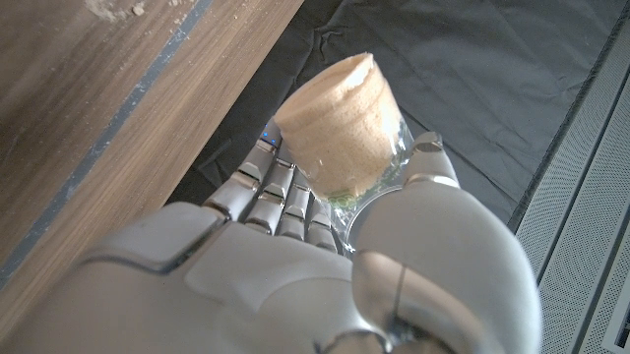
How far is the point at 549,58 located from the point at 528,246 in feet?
2.770

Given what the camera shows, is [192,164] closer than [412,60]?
Yes

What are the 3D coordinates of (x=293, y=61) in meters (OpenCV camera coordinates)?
(-0.060, -0.274, 0.525)

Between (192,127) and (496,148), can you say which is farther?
(496,148)

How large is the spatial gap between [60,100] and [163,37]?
9.9cm

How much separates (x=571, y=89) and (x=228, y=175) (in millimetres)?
1056

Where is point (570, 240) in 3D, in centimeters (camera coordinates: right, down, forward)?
(122.2, 25.0, 106.4)

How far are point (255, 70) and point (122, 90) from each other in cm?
32.4

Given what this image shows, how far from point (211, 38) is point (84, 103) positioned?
16.1cm

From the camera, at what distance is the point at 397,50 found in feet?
1.904

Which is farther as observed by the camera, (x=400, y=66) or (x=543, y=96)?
(x=543, y=96)

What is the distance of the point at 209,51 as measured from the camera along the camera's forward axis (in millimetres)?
293

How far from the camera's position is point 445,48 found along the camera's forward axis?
23.87 inches

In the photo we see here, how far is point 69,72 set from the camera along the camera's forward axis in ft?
0.512

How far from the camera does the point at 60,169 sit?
0.633ft

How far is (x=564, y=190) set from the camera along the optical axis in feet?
3.600

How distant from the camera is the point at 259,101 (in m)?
0.512

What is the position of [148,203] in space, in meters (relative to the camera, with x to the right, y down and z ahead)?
(-0.301, 0.030, 0.386)

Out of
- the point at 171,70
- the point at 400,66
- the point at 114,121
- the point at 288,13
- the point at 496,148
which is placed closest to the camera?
the point at 114,121

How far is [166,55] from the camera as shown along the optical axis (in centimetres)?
22.9

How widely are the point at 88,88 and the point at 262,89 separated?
1.204 ft

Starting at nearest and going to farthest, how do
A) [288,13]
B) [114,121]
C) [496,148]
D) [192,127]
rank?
[114,121], [192,127], [288,13], [496,148]

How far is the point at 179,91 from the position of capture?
0.933 ft
